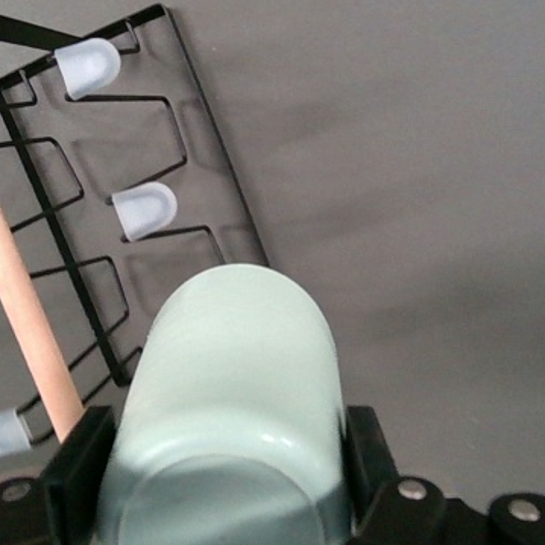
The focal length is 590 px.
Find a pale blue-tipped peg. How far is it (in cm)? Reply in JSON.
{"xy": [88, 64], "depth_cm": 23.6}
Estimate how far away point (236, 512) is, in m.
0.13
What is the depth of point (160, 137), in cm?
39.1
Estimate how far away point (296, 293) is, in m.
0.21
